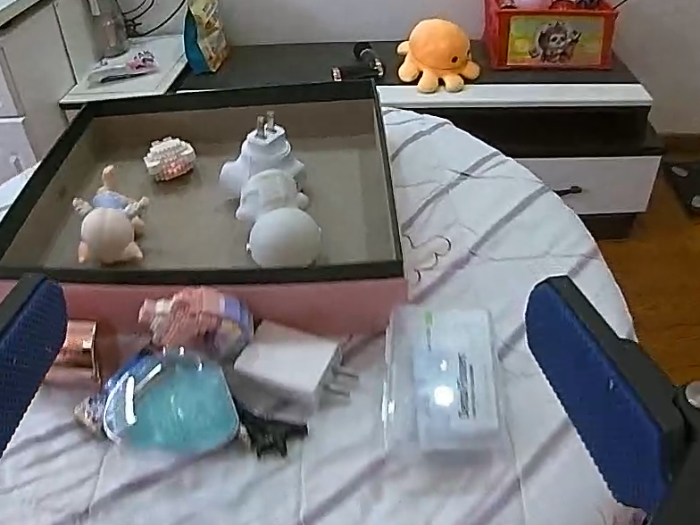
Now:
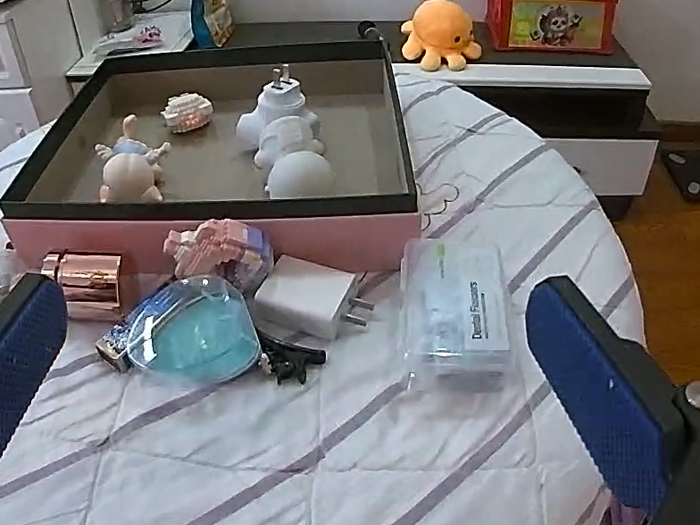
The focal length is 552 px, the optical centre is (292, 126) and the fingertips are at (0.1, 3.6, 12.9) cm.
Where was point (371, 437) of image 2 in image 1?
[354, 514]
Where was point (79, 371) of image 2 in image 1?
[59, 439]
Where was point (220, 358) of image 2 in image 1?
[198, 429]
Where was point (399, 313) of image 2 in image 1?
[384, 383]
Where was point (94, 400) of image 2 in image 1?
[73, 469]
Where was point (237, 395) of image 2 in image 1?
[216, 468]
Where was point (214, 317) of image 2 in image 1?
[191, 386]
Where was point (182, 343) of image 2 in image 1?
[160, 413]
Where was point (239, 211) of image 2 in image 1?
[216, 278]
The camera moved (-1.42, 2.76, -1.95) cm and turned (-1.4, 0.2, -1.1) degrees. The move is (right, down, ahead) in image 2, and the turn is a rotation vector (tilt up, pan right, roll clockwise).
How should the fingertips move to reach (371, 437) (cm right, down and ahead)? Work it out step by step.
In image 1: (354, 514)
Lens distortion: too large to triangulate
Estimated depth ≈ 24.0 cm
Right of the camera ≈ 3.9 cm
Down from the camera ≈ 15.4 cm
Offset = (right, down, depth) − fingertips = (3.9, 15.4, 24.0) − (0.1, 3.6, 12.9) = (3.8, 11.8, 11.1) cm
Between the fingers? no
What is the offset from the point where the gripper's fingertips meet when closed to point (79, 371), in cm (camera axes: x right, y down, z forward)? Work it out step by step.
In image 1: (59, 439)
Lens distortion: too large to triangulate
Estimated depth ≈ 28.4 cm
Right of the camera ≈ -12.5 cm
Down from the camera ≈ 14.4 cm
Offset = (right, down, depth) − fingertips = (-12.5, 14.4, 28.4) − (0.1, 3.6, 12.9) = (-12.6, 10.8, 15.5) cm
Between the fingers? no
